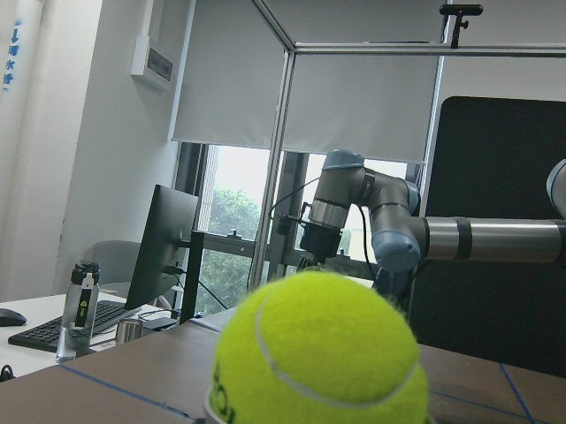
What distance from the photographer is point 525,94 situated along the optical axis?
224.3 cm

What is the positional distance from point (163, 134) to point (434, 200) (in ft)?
6.06

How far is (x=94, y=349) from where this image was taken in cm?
89.8

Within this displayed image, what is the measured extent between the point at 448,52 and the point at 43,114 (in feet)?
6.83

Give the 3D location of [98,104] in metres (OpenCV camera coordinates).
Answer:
(-1.032, -0.613, 2.297)

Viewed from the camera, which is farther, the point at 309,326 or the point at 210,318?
the point at 210,318

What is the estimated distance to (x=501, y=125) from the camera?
2.16 m

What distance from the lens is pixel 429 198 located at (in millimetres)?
2216

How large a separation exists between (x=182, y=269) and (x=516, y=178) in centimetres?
174.9

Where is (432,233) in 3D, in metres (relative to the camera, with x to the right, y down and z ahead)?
(0.266, 0.035, 0.732)

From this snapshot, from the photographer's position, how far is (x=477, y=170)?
7.087 ft

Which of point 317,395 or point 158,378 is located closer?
point 317,395

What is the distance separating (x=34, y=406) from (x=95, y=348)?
14.00 inches

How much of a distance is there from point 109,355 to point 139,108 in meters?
2.13

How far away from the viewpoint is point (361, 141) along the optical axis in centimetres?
253.0

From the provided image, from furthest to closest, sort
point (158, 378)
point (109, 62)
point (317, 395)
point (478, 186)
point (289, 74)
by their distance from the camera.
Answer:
point (109, 62), point (478, 186), point (289, 74), point (158, 378), point (317, 395)

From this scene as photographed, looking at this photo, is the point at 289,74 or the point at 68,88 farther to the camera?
the point at 68,88

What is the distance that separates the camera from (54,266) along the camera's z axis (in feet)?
7.17

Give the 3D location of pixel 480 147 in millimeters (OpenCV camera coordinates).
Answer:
(1041, -355, 2171)

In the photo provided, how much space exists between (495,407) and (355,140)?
75.12 inches

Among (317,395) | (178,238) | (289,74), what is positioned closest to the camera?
(317,395)

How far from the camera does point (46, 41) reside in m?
2.28

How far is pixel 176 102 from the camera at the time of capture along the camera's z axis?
2957mm
